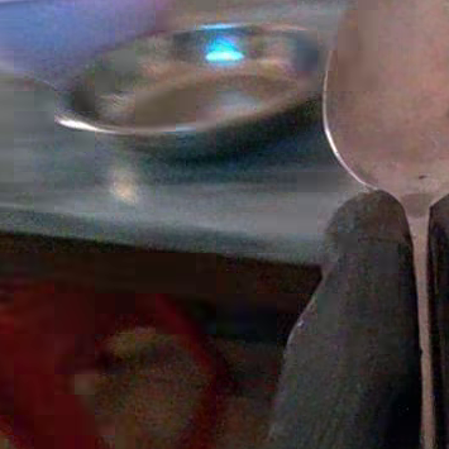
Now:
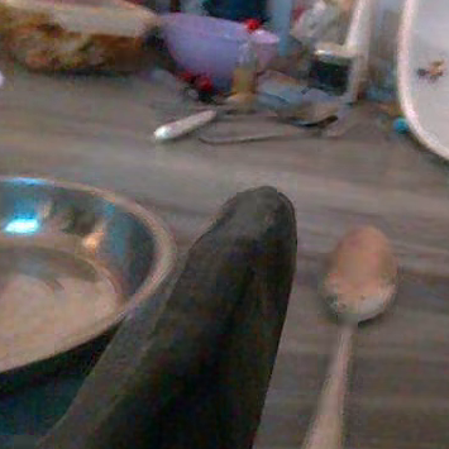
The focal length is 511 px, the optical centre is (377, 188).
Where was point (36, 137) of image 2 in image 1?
[201, 15]
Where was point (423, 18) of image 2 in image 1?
out of view
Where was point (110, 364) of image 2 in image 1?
on the gripper
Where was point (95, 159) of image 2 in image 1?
[250, 22]
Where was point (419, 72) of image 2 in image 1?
out of view
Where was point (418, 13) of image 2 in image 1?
out of view
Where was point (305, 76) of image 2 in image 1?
out of view
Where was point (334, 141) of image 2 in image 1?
out of view
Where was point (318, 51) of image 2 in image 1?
out of view
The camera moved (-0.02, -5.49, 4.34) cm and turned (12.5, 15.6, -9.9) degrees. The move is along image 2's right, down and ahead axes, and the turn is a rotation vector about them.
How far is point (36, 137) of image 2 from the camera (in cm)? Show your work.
In image 1: (201, 15)
Lens distortion: small
Corrected for the turn = (201, 15) rotated by (-12.5, -15.6, 9.9) degrees = (69, 76)
Parallax in y = 76 - 137 = -61 px
Pixels from centre = 76 - 188 = -112 px
Depth = (focal length * move down - pixels from centre * move ahead) / parallax = (511 * (-5.49) - (-112) * 4.34) / (-61) = (-2805.39 - (-486.08)) / (-61) = -2319.31 / (-61) = 38.0 cm
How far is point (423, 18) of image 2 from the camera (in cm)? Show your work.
In image 1: out of view, so can't triangulate
Depth: about 53.2 cm
